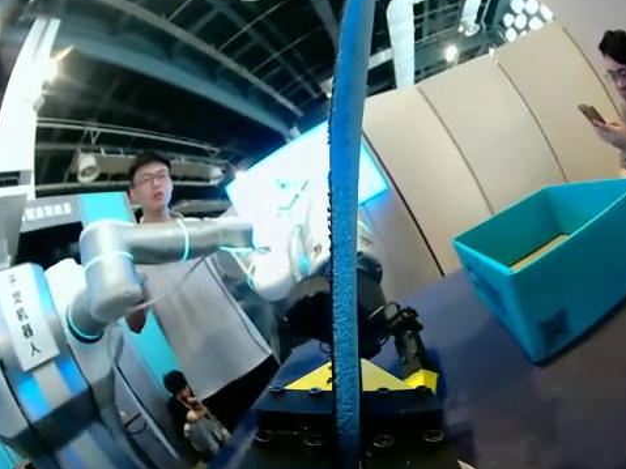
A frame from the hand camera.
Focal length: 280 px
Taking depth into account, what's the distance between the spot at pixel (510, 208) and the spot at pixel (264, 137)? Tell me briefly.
Just about 6.5 m.

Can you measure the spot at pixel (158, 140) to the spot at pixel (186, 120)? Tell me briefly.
About 0.7 m, straight-line.

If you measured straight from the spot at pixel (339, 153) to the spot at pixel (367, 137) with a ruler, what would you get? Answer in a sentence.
My estimate is 2.0 m.

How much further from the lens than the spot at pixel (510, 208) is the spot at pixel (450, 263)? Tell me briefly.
Something like 1.3 m.

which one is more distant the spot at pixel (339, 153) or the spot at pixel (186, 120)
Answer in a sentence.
The spot at pixel (186, 120) is farther.

